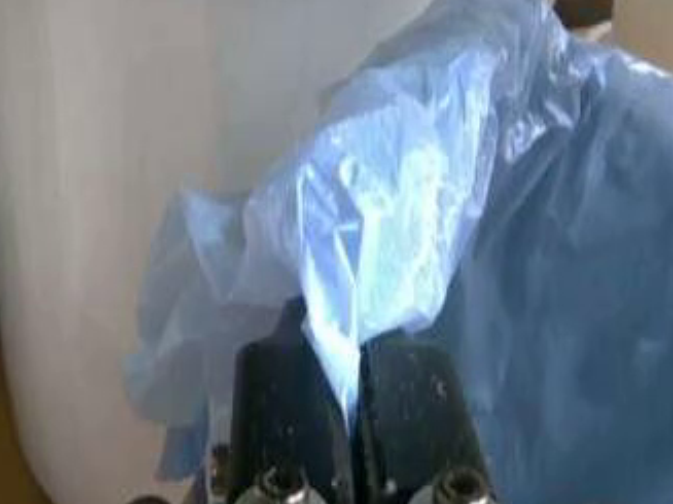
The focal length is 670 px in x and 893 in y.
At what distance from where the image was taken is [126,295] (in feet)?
1.171

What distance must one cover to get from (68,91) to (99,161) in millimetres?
28

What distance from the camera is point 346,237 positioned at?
0.397ft

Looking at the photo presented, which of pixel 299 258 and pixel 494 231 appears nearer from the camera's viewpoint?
pixel 299 258

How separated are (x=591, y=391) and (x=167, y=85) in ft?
0.633

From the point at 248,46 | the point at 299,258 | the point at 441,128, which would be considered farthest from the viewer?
the point at 248,46

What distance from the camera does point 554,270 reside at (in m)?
0.224

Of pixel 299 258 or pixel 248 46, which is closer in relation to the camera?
pixel 299 258

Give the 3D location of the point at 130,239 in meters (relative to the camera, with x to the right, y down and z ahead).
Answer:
(-0.106, -0.005, 0.336)

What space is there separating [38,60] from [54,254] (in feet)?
0.304

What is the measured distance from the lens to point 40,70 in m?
0.304

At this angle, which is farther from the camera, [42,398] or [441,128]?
[42,398]

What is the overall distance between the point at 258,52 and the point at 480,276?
0.402 feet

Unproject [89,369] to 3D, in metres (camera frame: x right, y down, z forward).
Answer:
(-0.153, 0.054, 0.398)

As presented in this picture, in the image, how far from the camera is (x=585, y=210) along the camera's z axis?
0.713ft

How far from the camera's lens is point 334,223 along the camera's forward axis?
120 millimetres

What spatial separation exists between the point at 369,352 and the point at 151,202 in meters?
0.227

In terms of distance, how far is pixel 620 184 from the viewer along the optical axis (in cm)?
21.6

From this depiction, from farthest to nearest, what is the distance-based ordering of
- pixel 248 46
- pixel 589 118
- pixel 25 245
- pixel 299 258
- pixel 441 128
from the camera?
pixel 25 245
pixel 248 46
pixel 589 118
pixel 441 128
pixel 299 258

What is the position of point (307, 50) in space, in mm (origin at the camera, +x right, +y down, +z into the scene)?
(-13, -63, 287)

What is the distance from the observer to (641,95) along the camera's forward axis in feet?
0.689

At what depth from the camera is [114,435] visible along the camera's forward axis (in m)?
0.421

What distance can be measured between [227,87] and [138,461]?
0.738 feet
